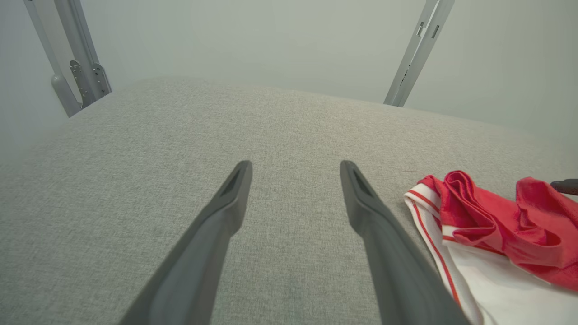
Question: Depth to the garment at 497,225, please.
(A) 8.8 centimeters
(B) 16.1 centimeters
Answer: B

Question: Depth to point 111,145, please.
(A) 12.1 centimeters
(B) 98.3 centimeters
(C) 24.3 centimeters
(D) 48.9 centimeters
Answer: C

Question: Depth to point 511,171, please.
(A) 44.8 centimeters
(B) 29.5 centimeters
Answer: B

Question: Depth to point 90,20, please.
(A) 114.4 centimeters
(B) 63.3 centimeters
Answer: B

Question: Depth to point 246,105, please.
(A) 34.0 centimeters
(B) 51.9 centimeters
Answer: A

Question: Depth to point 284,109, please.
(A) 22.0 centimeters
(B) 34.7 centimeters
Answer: B

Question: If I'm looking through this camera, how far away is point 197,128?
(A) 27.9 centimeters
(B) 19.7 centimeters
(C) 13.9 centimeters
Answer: A

